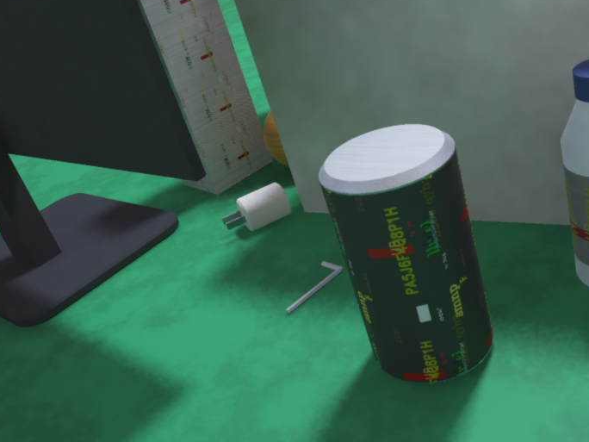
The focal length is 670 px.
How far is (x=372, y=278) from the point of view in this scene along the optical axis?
1.052 feet

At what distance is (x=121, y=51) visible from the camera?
367 mm

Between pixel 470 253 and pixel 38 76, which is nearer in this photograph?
pixel 470 253

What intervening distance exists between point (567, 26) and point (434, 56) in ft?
0.27

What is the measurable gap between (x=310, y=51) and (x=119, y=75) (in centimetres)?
14.8

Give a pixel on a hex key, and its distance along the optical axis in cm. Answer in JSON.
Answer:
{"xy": [319, 286], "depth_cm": 45.4}

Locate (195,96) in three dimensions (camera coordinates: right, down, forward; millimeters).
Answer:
(-91, -114, 618)

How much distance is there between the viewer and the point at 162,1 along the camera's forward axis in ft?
1.91

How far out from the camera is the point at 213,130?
2.089ft

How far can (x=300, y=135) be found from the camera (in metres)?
0.52

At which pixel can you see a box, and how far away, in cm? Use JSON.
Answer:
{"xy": [203, 76], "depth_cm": 61.9}

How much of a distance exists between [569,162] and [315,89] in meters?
0.20

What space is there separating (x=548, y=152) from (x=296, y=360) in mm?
201

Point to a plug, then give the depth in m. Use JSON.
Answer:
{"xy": [259, 208], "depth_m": 0.551}

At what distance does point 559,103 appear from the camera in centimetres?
39.5

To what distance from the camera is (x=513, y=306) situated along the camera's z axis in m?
0.38

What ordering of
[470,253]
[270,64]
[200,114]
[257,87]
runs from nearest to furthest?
1. [470,253]
2. [270,64]
3. [200,114]
4. [257,87]

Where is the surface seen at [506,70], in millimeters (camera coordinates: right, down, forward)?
(127, -90, 402)

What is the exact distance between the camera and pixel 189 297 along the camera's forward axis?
0.50 m

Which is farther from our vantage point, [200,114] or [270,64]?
[200,114]
